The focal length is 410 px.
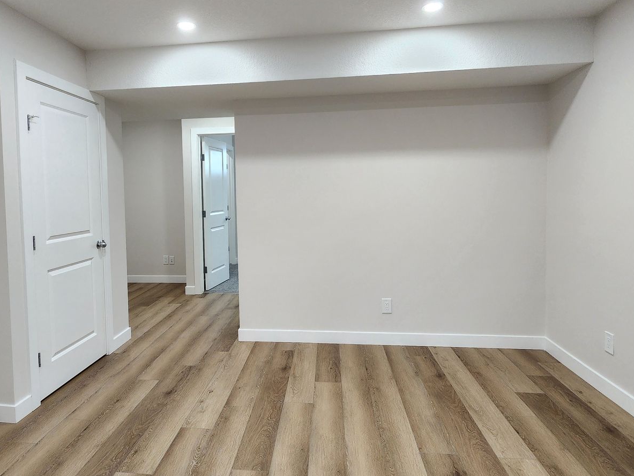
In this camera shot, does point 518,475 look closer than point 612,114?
Yes

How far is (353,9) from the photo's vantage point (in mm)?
2382

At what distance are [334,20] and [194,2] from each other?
0.88 meters

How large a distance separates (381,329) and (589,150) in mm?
1945

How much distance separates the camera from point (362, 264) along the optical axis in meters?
3.50

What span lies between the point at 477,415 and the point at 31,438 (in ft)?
7.96

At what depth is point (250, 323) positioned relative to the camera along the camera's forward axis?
3577 mm

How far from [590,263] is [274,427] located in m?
2.25

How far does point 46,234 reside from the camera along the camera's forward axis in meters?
2.43

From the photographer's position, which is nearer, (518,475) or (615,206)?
(518,475)

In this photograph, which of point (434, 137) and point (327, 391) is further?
point (434, 137)

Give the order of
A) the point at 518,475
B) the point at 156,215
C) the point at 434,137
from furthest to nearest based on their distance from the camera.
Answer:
the point at 156,215 > the point at 434,137 > the point at 518,475

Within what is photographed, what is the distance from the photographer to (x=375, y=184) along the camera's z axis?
3.41m

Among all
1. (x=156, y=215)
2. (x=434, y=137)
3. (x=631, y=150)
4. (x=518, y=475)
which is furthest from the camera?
(x=156, y=215)

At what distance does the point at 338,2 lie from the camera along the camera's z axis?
2269 mm

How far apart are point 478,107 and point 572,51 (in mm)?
703

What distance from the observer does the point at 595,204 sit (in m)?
2.80

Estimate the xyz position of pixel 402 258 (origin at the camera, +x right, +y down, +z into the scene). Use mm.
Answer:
(669, 152, 3486)

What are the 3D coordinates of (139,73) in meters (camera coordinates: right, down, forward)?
(-1.31, -1.21, 2.81)

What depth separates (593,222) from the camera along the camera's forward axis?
9.33ft

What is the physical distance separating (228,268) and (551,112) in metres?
4.72

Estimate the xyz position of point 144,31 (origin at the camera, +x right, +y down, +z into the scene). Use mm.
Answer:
(-1142, -1359, 2509)

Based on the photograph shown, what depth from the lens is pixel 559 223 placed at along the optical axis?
3.24 meters
